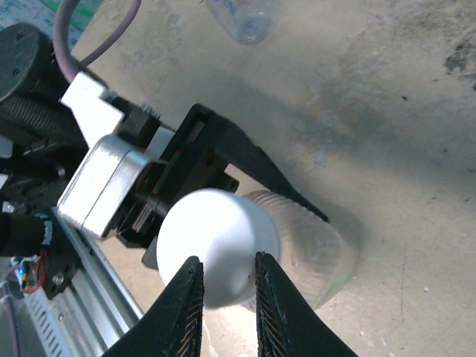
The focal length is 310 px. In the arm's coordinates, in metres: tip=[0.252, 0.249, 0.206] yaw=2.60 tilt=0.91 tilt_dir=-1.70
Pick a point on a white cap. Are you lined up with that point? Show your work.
White cap: pixel (216, 247)
Going straight down, the gripper lands at: (230, 271)
Offset right in the image ≈ -0.005 m
Offset up in the image ≈ 0.008 m
Image right, in the arm's axes = (cos(yaw), sin(yaw)) = (cos(2.60), sin(2.60)) = (-0.857, 0.516)
Image up, in the arm's axes = (-sin(yaw), cos(yaw)) = (-0.516, -0.857)
Move = offset right · image right + offset up · image up = -0.005 · (-0.857, 0.516) + 0.008 · (-0.516, -0.857) = (0.000, -0.009) m
Goal = tip + move = (0.252, 0.249) + (0.000, -0.009) = (0.252, 0.240) m
Distance to move = √(0.000² + (-0.009)²) = 0.009 m
Lined up (within 0.02 m)? 0.009 < 0.02, so yes
